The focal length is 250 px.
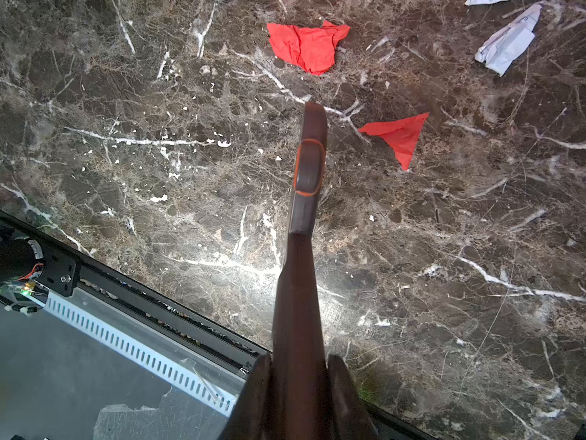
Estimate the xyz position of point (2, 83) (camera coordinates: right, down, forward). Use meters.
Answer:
(-0.512, -0.226, 0.451)

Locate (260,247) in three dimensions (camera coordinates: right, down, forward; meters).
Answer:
(-0.048, 0.038, 0.363)

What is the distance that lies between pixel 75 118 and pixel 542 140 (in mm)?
667

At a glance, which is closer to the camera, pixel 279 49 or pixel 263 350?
pixel 279 49

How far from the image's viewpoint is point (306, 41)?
0.321 meters

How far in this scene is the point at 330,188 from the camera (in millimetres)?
336

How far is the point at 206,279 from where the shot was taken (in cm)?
38.5

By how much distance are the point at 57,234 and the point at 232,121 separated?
1.241 ft

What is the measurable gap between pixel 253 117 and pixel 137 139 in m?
0.197

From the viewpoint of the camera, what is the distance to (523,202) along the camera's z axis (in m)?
0.287

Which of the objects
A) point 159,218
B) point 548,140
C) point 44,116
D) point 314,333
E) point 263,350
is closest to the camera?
point 314,333

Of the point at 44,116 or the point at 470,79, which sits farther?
the point at 44,116

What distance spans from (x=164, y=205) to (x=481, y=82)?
455 mm

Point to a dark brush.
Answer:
[302,266]

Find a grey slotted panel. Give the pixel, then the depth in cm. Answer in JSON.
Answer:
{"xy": [139, 343], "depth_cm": 41.7}

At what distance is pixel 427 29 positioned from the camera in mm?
301

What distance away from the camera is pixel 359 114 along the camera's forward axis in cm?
32.3

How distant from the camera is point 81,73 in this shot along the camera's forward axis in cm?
41.4

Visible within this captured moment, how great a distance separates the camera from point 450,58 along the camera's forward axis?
0.976 ft
